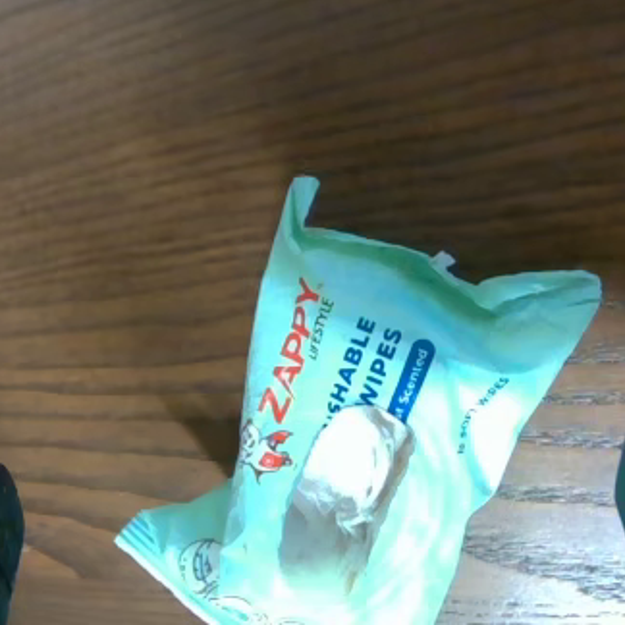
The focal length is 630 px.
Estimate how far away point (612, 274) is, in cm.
14.4
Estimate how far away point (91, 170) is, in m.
0.203
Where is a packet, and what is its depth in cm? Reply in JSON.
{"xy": [406, 357], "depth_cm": 12.7}
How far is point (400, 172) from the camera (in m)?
0.162
